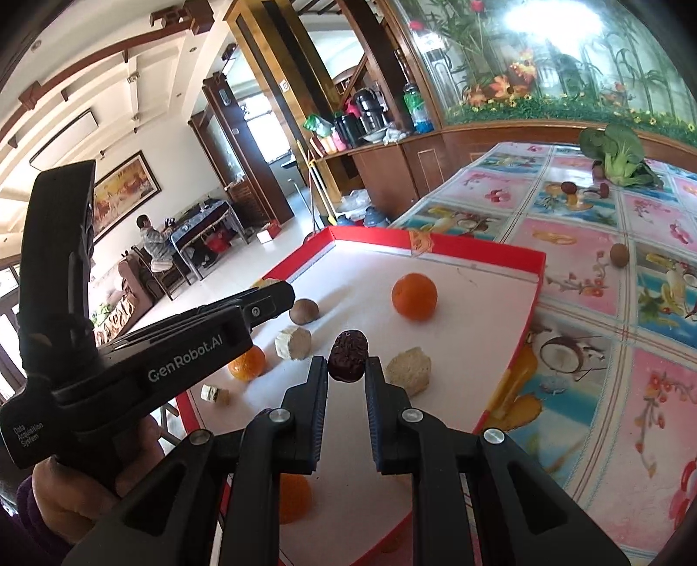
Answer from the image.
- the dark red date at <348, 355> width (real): 1.7 centimetres
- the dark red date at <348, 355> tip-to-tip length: 2.5 centimetres
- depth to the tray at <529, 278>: 17.5 centimetres
